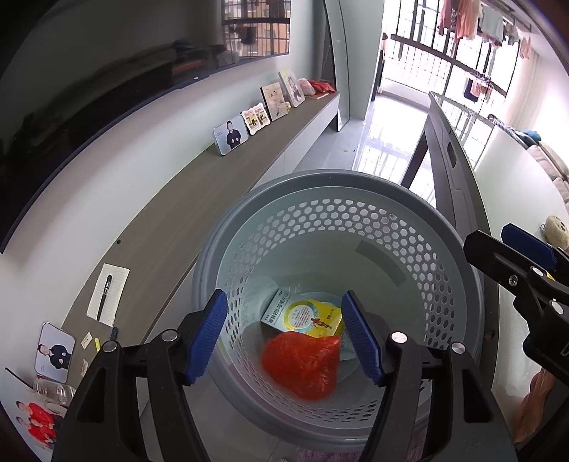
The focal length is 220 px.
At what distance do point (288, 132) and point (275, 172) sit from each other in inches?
9.49

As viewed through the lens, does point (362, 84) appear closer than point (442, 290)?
No

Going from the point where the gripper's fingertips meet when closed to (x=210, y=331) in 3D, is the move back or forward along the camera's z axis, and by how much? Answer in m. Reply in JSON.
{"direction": "back", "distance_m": 0.041}

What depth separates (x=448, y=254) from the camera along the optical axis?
0.596 ft

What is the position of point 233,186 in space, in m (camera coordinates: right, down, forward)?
(-0.165, -0.165, 0.682)

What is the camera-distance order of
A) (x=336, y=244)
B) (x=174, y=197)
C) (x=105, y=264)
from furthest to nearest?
(x=174, y=197), (x=105, y=264), (x=336, y=244)

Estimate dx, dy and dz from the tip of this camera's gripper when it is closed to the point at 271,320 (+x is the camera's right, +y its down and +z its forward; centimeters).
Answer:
(-1.9, 8.8, 17.8)

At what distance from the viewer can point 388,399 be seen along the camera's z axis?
4.5cm

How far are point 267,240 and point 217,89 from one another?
2.620ft

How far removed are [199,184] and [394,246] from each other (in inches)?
25.17

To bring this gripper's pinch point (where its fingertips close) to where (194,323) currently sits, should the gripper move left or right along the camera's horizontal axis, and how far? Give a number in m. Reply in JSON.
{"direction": "left", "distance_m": 0.039}

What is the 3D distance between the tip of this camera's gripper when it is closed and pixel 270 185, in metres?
0.117

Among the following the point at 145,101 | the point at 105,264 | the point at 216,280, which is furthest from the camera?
the point at 105,264

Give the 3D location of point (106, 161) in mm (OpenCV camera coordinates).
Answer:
(-500, -215, 437)

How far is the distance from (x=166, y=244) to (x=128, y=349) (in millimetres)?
548

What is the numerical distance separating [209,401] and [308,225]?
0.669 metres

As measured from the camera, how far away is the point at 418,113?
93.72 inches

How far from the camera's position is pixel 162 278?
19.17 inches

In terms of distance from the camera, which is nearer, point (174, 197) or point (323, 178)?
point (323, 178)

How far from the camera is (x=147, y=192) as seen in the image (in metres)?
0.628

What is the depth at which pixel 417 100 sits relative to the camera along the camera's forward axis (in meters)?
2.525

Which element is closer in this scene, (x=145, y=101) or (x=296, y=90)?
(x=145, y=101)

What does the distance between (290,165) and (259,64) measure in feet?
1.882

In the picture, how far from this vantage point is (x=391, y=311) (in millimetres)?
281

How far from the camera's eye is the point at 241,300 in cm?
23.0

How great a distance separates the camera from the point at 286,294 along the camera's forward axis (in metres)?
0.336

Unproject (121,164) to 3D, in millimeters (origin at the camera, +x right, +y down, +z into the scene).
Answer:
(-484, -218, 488)
